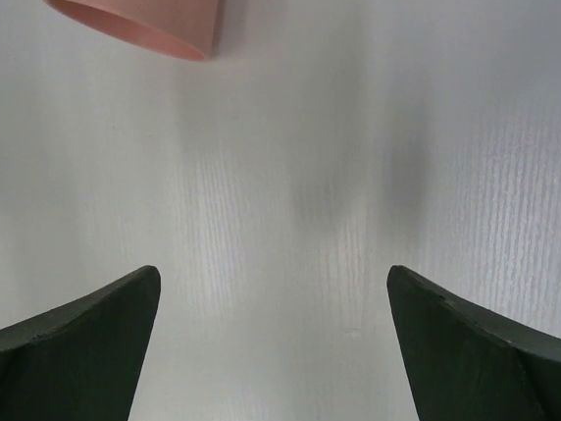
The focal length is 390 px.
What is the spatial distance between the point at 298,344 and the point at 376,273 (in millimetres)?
75

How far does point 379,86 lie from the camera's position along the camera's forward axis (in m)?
0.215

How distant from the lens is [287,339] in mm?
262

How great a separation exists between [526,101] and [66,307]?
0.719 feet

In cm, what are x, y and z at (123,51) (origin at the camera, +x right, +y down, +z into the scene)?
(-10.9, -11.0, 26.6)

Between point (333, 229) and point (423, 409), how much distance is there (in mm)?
133

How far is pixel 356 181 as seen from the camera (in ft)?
0.748

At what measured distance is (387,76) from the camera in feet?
0.698

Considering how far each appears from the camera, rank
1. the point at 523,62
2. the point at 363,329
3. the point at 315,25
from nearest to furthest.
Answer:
the point at 523,62
the point at 315,25
the point at 363,329

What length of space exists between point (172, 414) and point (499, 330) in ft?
0.986

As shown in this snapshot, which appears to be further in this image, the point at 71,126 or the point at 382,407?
the point at 71,126

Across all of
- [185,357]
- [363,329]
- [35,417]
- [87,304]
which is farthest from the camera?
[185,357]

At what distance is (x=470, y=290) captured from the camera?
8.56 inches

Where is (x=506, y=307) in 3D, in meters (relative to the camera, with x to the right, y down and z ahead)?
(0.128, 0.055, 0.213)

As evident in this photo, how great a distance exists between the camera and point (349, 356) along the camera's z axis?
0.815 ft

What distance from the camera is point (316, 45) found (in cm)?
22.2

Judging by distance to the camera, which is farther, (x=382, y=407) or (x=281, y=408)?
(x=281, y=408)

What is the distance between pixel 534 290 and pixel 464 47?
0.447ft

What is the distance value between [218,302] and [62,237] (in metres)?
0.148

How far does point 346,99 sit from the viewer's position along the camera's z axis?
22.2 centimetres

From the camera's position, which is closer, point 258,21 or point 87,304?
point 87,304

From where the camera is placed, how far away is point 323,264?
243 mm

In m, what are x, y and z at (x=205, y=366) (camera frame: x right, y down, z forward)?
(-0.057, 0.119, 0.291)
